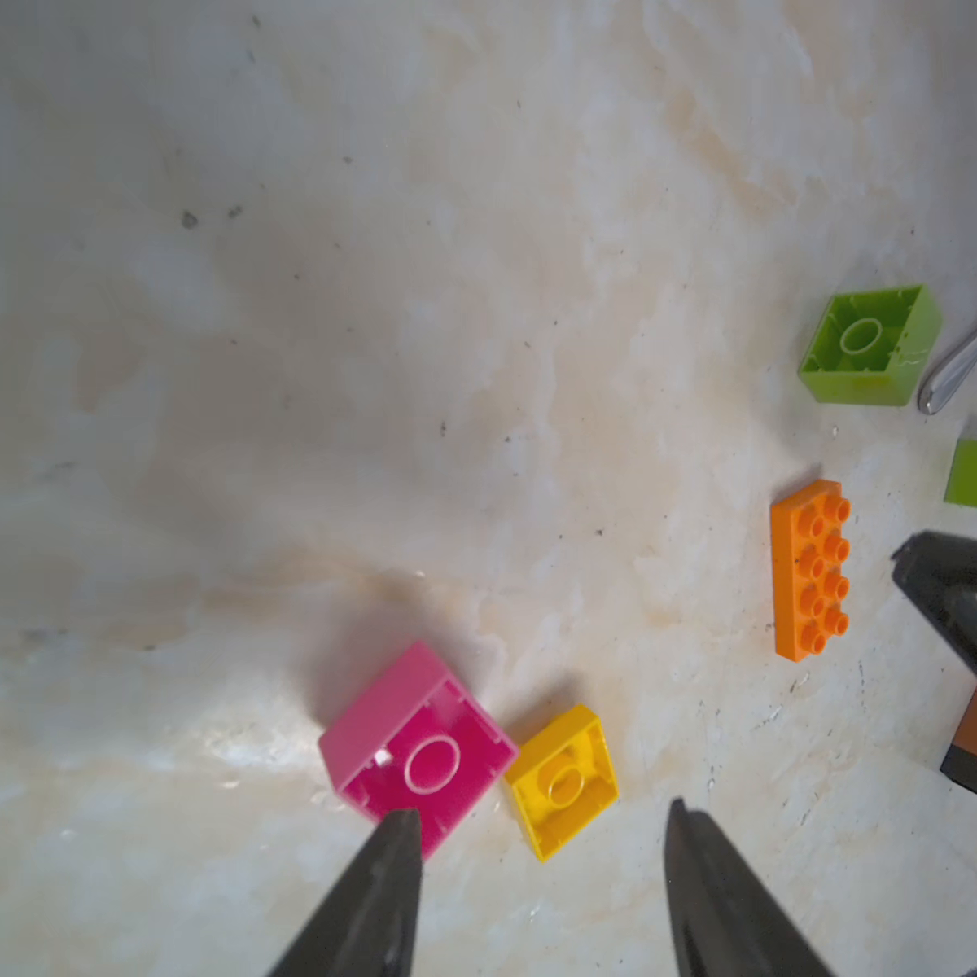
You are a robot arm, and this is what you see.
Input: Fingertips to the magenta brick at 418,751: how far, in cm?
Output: 3.7 centimeters
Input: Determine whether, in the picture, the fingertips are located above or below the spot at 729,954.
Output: above
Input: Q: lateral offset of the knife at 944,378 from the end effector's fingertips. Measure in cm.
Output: right 19.1 centimeters
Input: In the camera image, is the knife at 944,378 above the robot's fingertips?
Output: yes
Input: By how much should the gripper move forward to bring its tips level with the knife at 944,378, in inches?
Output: 7.5 inches
